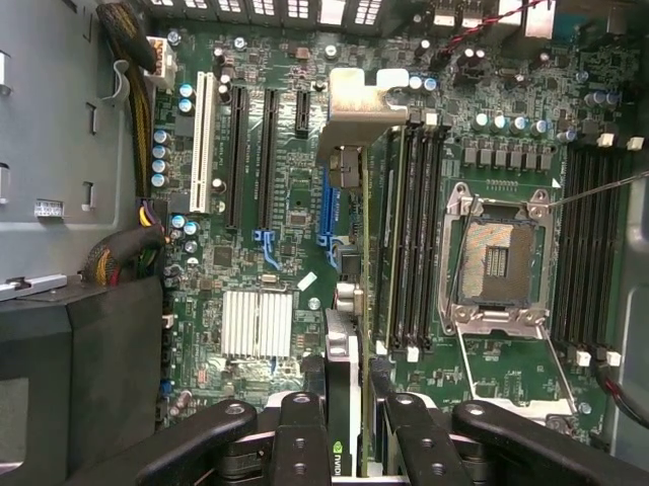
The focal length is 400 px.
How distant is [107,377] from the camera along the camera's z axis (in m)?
0.173

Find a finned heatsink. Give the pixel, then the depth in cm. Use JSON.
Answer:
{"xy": [256, 325], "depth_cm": 25.9}

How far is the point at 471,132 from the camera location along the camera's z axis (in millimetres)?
266

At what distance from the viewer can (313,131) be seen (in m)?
0.261

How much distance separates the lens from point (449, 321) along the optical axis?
268 mm

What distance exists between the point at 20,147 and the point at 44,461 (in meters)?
0.116

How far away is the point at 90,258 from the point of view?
0.631 feet

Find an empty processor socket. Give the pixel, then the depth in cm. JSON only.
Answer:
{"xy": [494, 262], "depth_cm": 27.0}

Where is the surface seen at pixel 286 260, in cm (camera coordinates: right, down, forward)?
(-2.4, 0.8, 26.3)

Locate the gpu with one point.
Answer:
(345, 303)

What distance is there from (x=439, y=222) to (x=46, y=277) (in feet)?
0.725

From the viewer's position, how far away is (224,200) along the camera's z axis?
259 mm

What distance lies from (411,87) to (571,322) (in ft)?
0.631

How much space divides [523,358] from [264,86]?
0.255 m

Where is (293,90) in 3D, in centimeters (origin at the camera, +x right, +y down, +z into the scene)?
(-1.9, -10.2, 25.9)

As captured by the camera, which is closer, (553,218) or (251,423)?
(251,423)

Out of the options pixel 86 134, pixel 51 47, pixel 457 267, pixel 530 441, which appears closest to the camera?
pixel 530 441

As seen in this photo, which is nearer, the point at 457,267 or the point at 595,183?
the point at 457,267

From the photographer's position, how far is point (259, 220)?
25.6cm

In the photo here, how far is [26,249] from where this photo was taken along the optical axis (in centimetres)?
15.5
